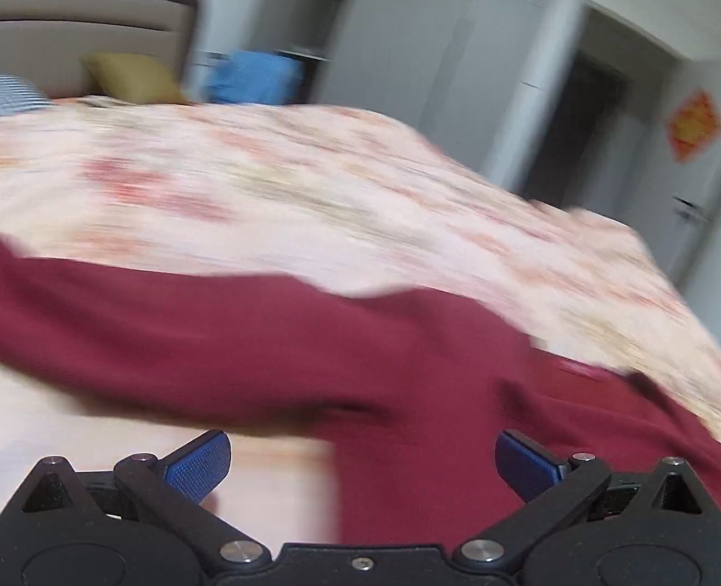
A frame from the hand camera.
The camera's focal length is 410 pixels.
1. Camera-to-spot at pixel 60,74 range?
3.4 ft.
2. which of the spot at pixel 248,91 and the spot at pixel 562,160 does the camera see from farther away
The spot at pixel 562,160.
3. For this image, determine the depth of the spot at pixel 621,39.
8.0 ft.
4. How far is the spot at pixel 467,123 from me, looking through this camera?
8.3 ft.
5. Identify the one closer to the camera: the spot at pixel 553,92 or the spot at pixel 71,161.
The spot at pixel 71,161.
6. Please determine how far apart the spot at pixel 621,39 and the spot at pixel 71,161 are.
12.5 ft.
